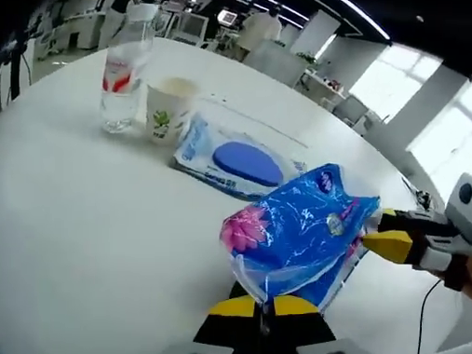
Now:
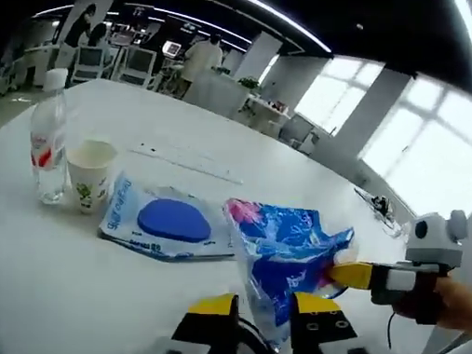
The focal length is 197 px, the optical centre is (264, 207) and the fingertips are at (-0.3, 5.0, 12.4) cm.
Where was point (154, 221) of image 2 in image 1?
[229, 159]
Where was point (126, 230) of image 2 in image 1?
[201, 163]
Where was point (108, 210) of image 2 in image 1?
[183, 142]
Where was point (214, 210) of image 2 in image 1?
[285, 161]
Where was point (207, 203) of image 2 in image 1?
[278, 154]
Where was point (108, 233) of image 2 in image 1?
[182, 163]
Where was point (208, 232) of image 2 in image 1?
[280, 178]
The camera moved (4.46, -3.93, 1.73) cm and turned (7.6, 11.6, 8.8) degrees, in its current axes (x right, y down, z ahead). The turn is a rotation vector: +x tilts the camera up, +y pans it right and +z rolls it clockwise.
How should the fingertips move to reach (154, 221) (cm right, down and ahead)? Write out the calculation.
In image 1: (229, 159)
Lens distortion: too large to triangulate
Depth: about 24.2 cm
Right of the camera: about -15.4 cm
Down from the camera: about 1.9 cm
Offset = (right, down, depth) - fingertips = (-15.4, 1.9, 24.2) - (-0.3, 5.0, 12.4) = (-15.1, -3.1, 11.8) cm
Is that point where the fingertips would close? no
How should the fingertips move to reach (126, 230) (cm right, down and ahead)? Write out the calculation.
In image 1: (201, 163)
Lens distortion: too large to triangulate
Depth: about 20.9 cm
Right of the camera: about -18.1 cm
Down from the camera: about 3.0 cm
Offset = (right, down, depth) - fingertips = (-18.1, 3.0, 20.9) - (-0.3, 5.0, 12.4) = (-17.8, -2.0, 8.5) cm
Is that point where the fingertips would close? no
